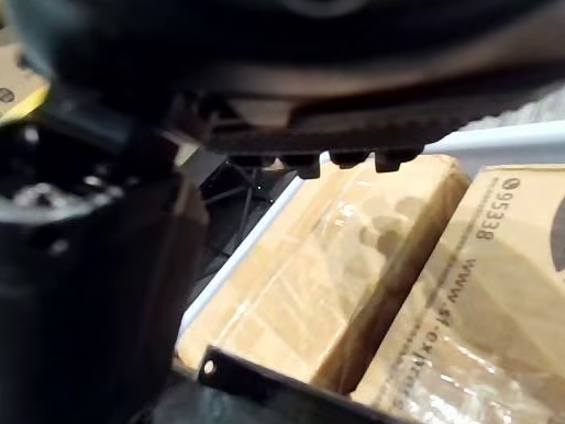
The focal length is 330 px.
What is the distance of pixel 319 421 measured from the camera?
0.11 metres

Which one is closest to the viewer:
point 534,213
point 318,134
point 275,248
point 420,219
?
point 318,134

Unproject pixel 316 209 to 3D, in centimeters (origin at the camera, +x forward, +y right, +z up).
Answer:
(26.3, 2.6, 0.1)

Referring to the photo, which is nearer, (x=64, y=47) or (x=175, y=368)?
(x=64, y=47)

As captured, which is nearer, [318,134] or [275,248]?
[318,134]

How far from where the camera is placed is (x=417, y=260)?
0.18 meters

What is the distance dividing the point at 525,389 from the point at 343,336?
7.6cm

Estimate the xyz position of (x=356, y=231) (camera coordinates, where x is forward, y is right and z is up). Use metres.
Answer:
(0.213, 0.048, -0.013)

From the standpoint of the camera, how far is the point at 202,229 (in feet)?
0.23

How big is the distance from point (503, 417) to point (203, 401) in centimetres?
12.8

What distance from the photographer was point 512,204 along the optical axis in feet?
0.54

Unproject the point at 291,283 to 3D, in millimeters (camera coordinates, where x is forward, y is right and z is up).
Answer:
(222, 6, -49)

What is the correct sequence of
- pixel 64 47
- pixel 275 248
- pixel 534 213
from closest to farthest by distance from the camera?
pixel 64 47 < pixel 534 213 < pixel 275 248

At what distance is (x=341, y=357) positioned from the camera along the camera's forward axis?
16.5 cm

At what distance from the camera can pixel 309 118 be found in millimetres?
65

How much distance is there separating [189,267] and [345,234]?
16.2 centimetres

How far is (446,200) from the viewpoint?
0.615 feet

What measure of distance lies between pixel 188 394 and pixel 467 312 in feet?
0.47

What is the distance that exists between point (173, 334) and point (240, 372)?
0.08 metres

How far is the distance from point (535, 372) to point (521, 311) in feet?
0.08

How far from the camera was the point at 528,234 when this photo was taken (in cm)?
15.0

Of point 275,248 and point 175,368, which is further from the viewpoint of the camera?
point 275,248

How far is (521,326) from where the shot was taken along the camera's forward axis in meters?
0.13
